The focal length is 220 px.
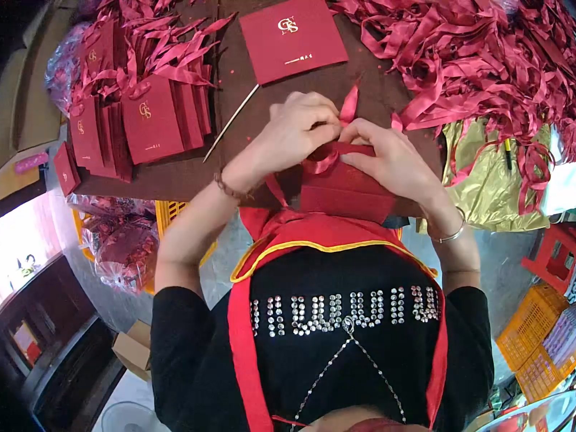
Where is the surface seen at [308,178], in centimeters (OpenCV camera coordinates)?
(2.8, -5.2, 30.4)

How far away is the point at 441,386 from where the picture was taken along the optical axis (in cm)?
11.0

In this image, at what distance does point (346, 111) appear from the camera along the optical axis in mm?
278

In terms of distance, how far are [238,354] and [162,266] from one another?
0.605 feet

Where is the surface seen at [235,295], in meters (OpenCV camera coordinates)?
(-0.049, 0.072, 0.188)

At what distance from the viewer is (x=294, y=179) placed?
1.133 ft

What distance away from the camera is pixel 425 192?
0.201 meters

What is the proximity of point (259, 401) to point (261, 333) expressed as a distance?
0.057 metres

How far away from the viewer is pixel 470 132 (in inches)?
10.50

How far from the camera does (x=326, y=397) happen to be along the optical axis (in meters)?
0.125

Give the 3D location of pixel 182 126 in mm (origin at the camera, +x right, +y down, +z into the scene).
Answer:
(-169, -139, 300)

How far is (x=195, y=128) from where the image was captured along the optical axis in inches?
12.47

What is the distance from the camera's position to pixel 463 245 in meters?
0.233

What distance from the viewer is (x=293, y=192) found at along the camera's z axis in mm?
352
